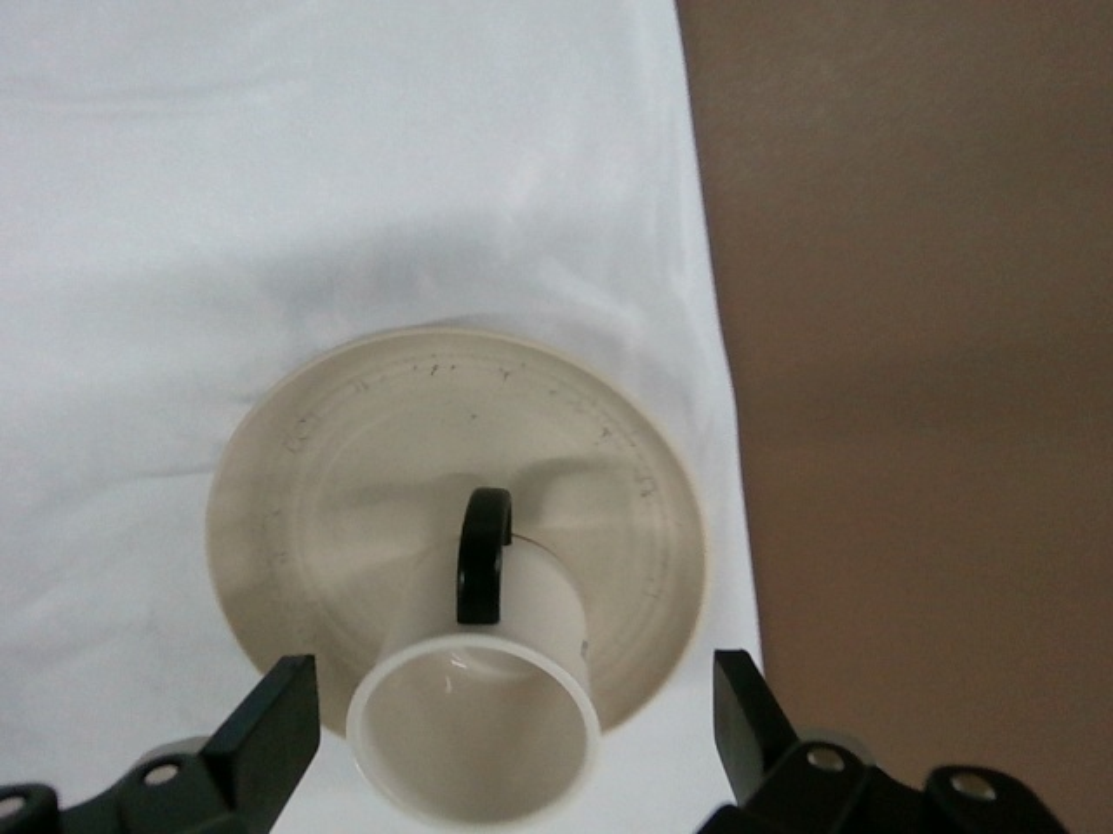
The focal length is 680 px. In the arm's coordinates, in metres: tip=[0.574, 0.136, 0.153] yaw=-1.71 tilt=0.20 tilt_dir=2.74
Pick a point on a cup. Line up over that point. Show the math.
Cup: pixel (473, 721)
Going straight down, the gripper lands at: (549, 454)
Gap right in the picture: about -0.038 m
Gap up in the picture: about -0.133 m
Picture right, in the arm's axes = (cos(yaw), sin(yaw)) = (cos(-1.71), sin(-1.71)) = (-0.139, -0.990)
Picture up, in the arm's axes = (-sin(yaw), cos(yaw)) = (0.990, -0.139)
Move = gap right * picture right + gap up * picture up = -0.038 * (-0.139, -0.990) + (-0.133) * (0.990, -0.139) = (-0.126, 0.056) m
Target = tip + move = (0.574, 0.136) + (-0.126, 0.056) = (0.448, 0.192) m
Distance to move = sqrt((-0.126)^2 + 0.056^2) = 0.138 m
Lined up to begin with (within 0.02 m)? 0.138 >= 0.02, so no
